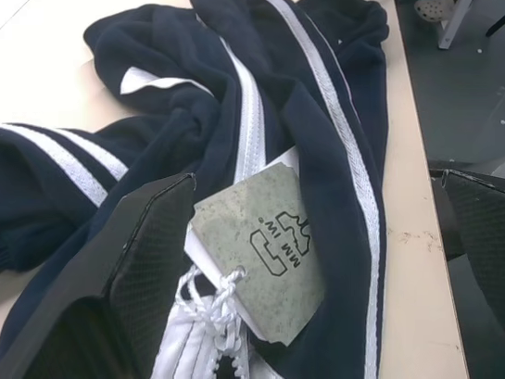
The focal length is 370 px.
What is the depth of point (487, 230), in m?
0.083
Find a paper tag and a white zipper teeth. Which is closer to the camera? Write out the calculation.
Paper tag: pixel (251, 226), depth ≈ 17.8 cm
White zipper teeth: pixel (362, 184), depth ≈ 21.2 cm
Compare the depths: 17.8 < 21.2
Closer: paper tag
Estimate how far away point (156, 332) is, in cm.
7.1
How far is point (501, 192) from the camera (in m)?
0.080
